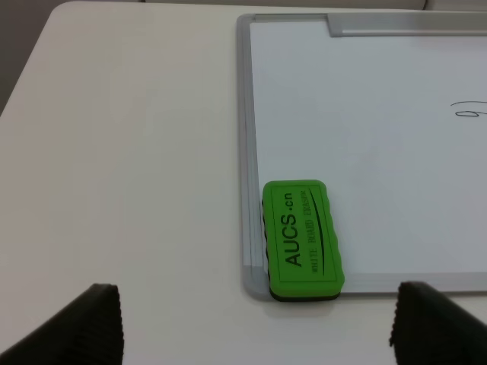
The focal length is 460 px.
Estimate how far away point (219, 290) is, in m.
0.330
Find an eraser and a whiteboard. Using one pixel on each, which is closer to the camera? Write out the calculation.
Eraser: at (303, 254), depth: about 31.3 cm
Whiteboard: at (355, 113), depth: about 45.1 cm
Comparison: 31.3 < 45.1
Answer: eraser
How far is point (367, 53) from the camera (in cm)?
51.5
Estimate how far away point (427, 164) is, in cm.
41.3
